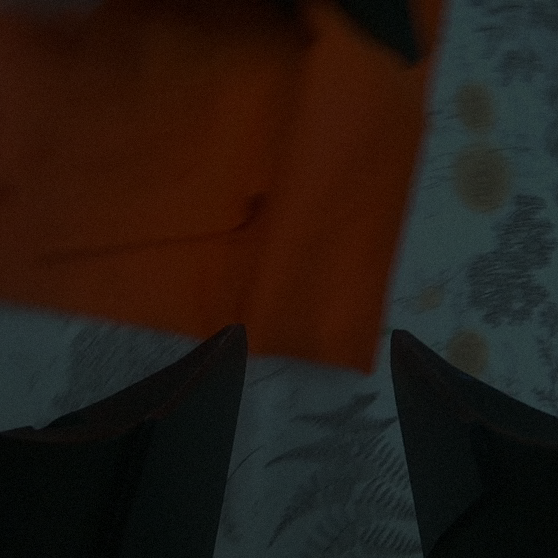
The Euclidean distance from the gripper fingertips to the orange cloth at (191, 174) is 4.5 inches.
